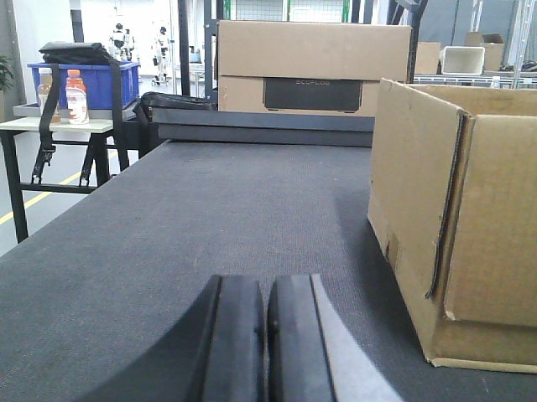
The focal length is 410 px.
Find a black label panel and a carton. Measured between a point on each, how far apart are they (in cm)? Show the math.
Black label panel: at (312, 95), depth ≈ 99.7 cm
Carton: at (456, 225), depth ≈ 27.8 cm
Gap across the image ≈ 24.0 cm
Depth gap = 99.7 - 27.8 = 71.9 cm
Total distance = √(gap across the image² + depth gap²) = √(24.0² + 71.9²) = 75.8 cm
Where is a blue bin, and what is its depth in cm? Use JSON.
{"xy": [99, 87], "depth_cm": 138.8}
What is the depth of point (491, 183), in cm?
26.7
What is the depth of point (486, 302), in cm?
29.1
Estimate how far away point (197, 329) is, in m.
0.08
